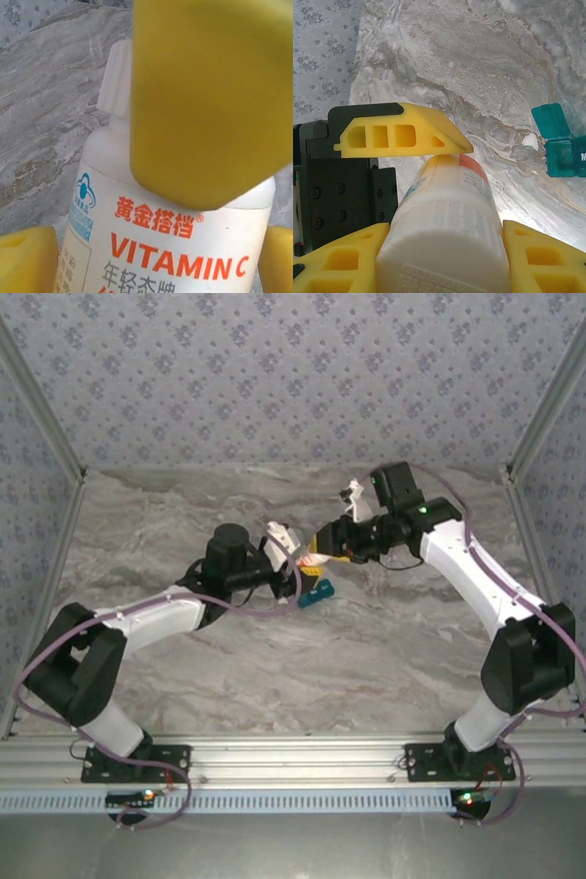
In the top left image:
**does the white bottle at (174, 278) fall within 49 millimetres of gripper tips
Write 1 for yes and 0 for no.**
1

